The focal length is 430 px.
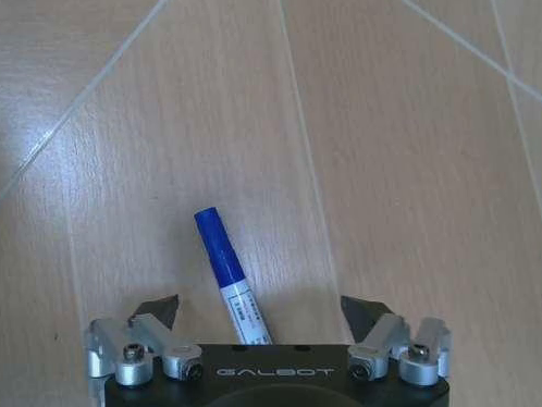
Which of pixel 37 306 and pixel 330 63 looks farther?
pixel 330 63

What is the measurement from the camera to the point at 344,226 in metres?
0.25

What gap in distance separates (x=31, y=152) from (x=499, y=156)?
276mm

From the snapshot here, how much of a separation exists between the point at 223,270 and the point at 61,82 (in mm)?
137

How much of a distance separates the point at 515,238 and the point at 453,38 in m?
0.13

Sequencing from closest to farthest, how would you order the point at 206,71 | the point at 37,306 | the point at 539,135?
1. the point at 37,306
2. the point at 206,71
3. the point at 539,135

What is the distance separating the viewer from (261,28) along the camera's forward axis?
0.25m

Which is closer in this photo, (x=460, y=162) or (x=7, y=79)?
(x=7, y=79)

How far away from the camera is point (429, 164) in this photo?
264mm

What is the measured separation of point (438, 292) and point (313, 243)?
8.0 centimetres

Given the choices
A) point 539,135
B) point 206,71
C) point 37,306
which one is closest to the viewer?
point 37,306

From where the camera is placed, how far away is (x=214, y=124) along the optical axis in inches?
9.52

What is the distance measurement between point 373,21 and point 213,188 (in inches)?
5.70

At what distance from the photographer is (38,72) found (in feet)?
0.74

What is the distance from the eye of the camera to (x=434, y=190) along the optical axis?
263mm

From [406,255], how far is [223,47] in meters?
0.16

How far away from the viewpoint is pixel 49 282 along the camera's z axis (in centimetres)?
21.5

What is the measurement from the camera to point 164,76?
239mm

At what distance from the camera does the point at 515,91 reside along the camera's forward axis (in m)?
0.28

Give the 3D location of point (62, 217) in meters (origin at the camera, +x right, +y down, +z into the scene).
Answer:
(-0.112, 0.007, 0.220)

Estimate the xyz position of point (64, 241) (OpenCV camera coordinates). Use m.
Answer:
(-0.110, 0.020, 0.219)

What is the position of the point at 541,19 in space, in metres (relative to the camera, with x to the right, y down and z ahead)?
(0.176, -0.121, 0.291)

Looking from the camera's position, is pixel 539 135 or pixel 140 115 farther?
pixel 539 135
